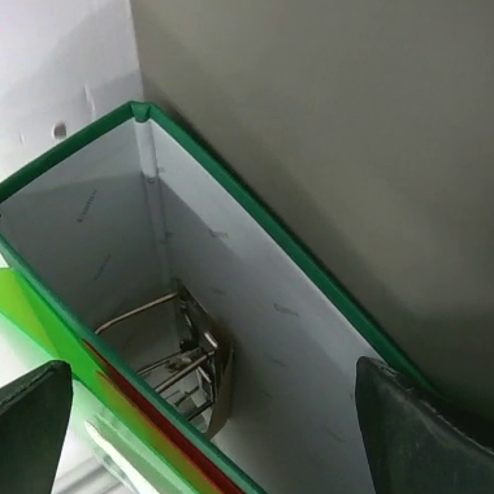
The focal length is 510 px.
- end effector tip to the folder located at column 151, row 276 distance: 94mm
